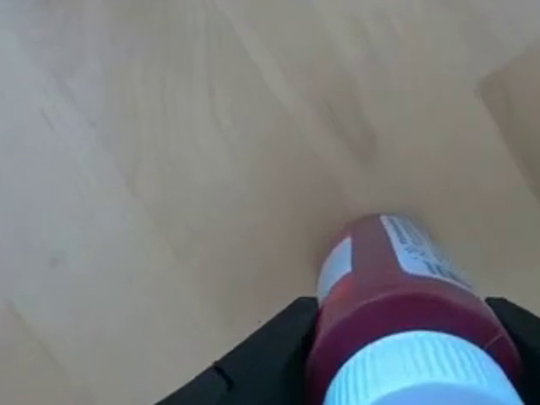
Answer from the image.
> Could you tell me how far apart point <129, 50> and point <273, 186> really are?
Somewhere around 5 centimetres.
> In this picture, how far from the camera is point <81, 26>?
It's roughly 15 centimetres from the lens.
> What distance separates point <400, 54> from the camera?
I'd say 15 centimetres.
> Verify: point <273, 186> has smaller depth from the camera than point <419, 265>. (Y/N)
N
